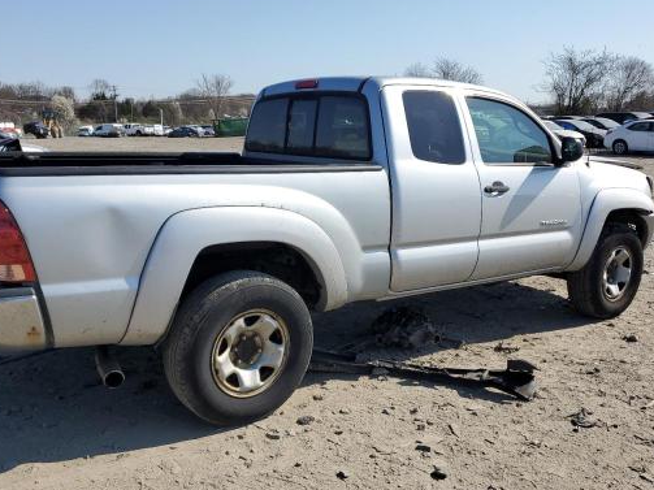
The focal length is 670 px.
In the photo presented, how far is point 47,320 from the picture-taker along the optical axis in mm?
3112

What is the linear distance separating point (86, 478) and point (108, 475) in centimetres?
10

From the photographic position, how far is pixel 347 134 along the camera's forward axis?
462cm

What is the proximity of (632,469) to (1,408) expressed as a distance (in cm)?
351

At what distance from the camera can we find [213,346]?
11.6ft

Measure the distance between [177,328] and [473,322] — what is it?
306 cm

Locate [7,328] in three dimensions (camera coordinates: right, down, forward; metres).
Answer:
(-1.47, 0.38, 3.06)

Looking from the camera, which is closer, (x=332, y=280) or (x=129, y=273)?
(x=129, y=273)

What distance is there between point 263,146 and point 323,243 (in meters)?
1.83

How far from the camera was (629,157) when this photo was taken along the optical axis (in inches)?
1117

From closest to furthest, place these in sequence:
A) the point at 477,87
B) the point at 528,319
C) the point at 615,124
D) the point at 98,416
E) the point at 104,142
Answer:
the point at 98,416
the point at 477,87
the point at 528,319
the point at 615,124
the point at 104,142

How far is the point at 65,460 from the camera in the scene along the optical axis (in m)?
3.39

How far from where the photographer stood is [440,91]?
4712 millimetres

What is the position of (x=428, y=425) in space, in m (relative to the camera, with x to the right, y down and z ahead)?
(0.58, 1.03, 3.83)

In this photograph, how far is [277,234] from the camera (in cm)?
364

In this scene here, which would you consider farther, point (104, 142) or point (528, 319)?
point (104, 142)

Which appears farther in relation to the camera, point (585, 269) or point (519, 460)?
point (585, 269)

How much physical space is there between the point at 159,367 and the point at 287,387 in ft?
3.90

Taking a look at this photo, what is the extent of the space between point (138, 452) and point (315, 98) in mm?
2725

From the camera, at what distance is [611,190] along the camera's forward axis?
18.5ft

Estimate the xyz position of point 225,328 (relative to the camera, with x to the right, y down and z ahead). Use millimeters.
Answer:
(-538, 441, 3549)

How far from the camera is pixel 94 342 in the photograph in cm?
331

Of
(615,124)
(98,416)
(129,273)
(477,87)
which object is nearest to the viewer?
(129,273)
